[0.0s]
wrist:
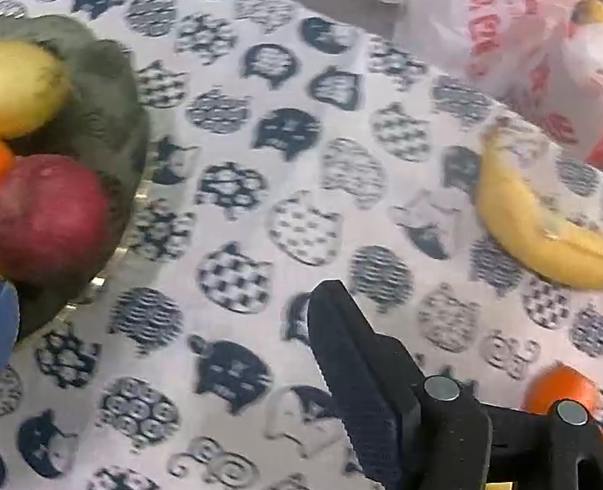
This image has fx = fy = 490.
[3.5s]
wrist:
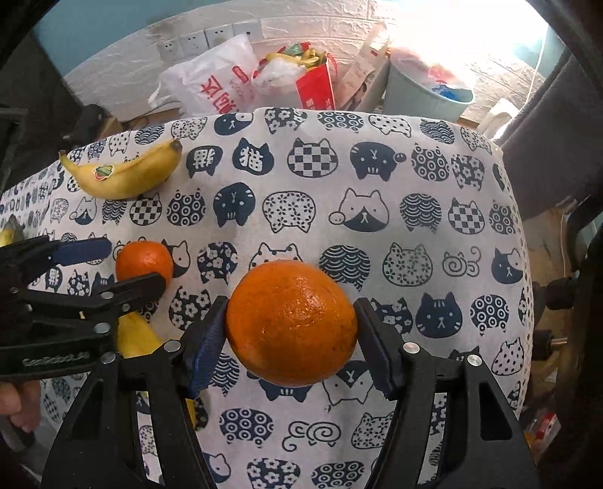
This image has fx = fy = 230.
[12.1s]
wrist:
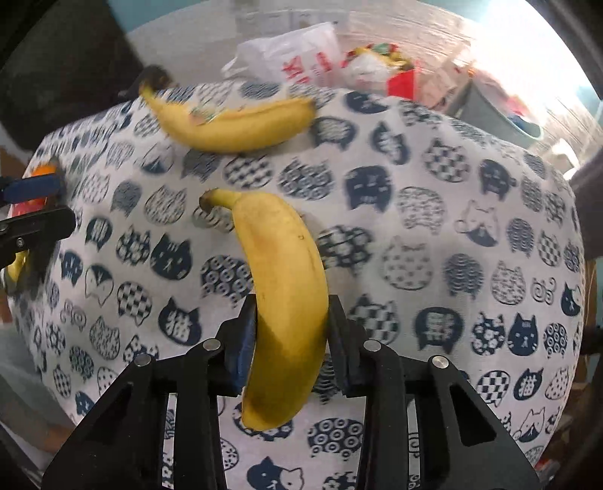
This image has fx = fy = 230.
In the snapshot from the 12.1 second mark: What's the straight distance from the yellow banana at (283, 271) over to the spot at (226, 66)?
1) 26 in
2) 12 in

1)

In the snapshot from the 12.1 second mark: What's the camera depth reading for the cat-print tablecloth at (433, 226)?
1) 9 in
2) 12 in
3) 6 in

3)

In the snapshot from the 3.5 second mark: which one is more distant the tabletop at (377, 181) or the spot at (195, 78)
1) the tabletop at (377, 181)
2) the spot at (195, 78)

2)

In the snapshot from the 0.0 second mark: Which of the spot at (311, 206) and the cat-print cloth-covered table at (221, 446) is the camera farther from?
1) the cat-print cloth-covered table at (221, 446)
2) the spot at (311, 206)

2)

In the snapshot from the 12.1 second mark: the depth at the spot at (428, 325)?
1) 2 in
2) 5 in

2)

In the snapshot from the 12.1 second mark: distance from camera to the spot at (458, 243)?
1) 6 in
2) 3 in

1)

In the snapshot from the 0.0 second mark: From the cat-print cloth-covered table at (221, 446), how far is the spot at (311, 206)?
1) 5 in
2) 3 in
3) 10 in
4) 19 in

1)

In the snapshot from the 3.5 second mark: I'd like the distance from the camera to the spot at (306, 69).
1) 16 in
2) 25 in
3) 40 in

1)

